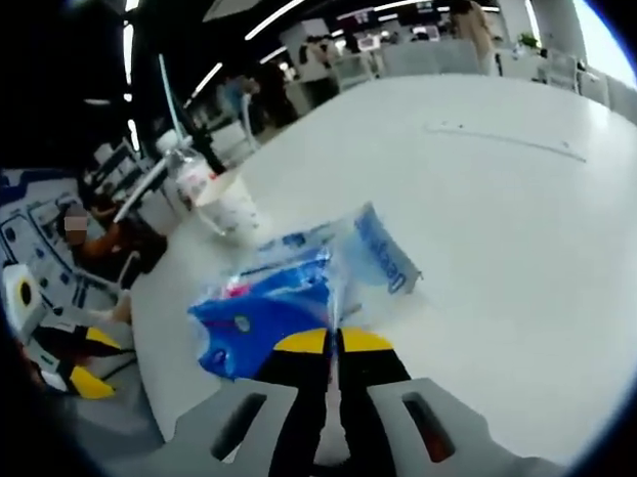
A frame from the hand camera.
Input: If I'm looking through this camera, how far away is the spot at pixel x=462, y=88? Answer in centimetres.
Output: 39.0 centimetres
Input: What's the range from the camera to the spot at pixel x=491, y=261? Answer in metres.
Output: 0.129 metres
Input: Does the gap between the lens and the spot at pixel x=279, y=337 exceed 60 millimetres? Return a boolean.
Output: true
